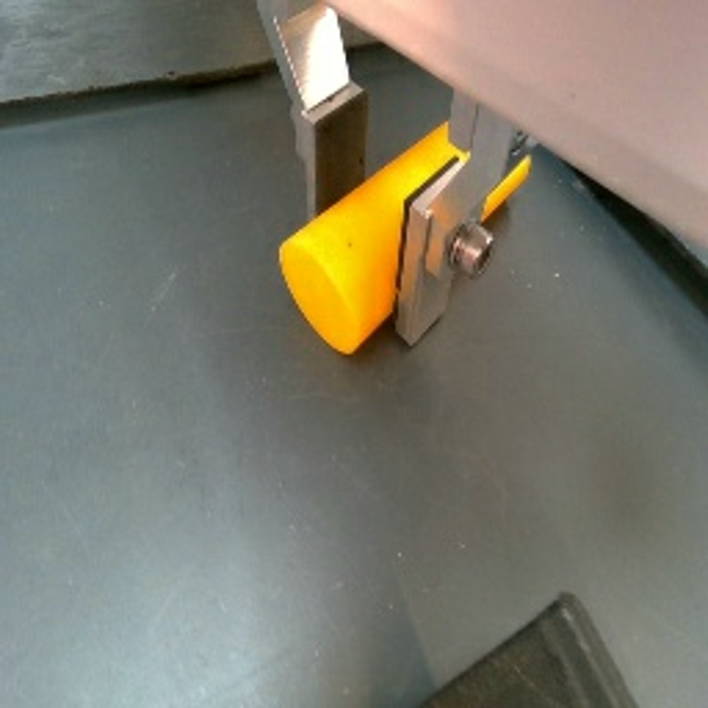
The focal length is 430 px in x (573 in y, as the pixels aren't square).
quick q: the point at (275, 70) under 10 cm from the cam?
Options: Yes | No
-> No
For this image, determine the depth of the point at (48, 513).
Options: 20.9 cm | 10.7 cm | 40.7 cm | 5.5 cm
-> 10.7 cm
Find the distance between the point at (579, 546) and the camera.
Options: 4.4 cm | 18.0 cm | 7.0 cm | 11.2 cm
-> 11.2 cm
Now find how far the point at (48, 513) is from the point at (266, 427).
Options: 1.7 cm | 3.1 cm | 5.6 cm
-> 5.6 cm
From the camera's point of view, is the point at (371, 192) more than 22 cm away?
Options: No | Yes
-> No
